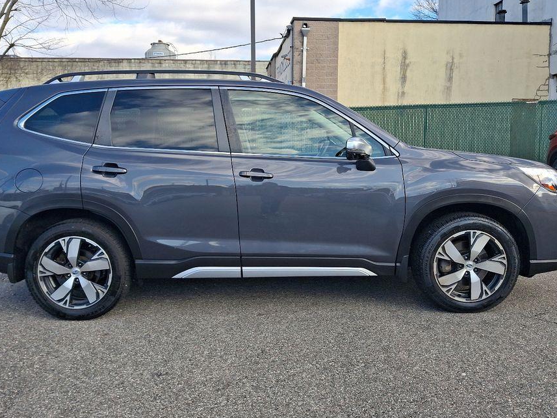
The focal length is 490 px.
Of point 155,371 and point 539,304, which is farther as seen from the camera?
point 539,304

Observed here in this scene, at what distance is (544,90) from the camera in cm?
2059

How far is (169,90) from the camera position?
386cm

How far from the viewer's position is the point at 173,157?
3714 mm

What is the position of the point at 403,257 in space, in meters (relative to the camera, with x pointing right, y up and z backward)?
(0.96, -0.37, -3.80)

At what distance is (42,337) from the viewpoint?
348 cm

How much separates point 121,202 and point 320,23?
16659mm

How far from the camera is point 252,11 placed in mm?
15609

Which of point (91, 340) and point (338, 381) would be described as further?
point (91, 340)

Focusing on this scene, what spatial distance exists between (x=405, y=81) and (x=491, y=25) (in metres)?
4.06

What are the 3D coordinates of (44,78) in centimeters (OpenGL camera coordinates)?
(-1414, 790, -2933)

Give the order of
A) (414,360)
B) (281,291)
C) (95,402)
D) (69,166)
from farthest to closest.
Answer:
1. (281,291)
2. (69,166)
3. (414,360)
4. (95,402)

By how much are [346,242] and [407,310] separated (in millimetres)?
768

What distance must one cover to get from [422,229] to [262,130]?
147cm

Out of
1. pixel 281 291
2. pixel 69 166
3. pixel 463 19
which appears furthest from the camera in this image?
pixel 463 19

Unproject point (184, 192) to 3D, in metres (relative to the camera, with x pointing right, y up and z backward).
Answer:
(-0.70, 0.13, -3.66)

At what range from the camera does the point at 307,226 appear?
3711 mm

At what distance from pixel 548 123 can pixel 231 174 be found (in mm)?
14909

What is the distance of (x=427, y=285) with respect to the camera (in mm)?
3789

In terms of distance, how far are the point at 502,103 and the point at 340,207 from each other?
13.9 meters

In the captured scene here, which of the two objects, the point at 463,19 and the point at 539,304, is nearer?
the point at 539,304

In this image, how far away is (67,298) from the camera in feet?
12.2

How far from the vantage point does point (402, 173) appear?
12.3 ft
